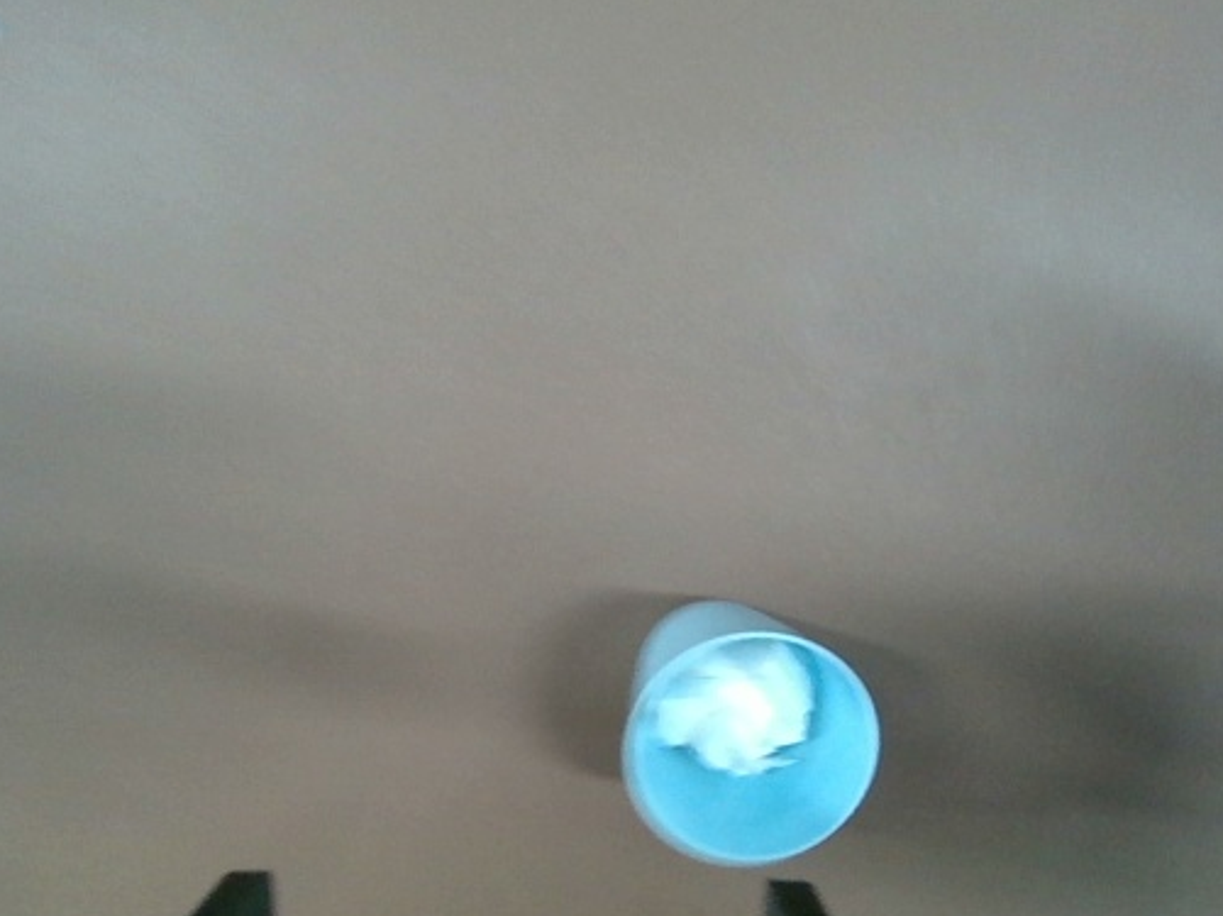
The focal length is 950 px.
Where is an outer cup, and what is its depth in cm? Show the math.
Pixel: (721, 817)
Edge pixels: (630, 717), (875, 759)
Size in the image = √((875 - 630)² + (759 - 717)²) = 249 px
Real size ≈ 7.6 cm
Distance = focal length × real size / size in the image = 950 × 7.6 / 249 = 29.0 cm
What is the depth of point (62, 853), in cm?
38.2
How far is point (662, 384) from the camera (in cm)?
34.0
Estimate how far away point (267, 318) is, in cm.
33.5
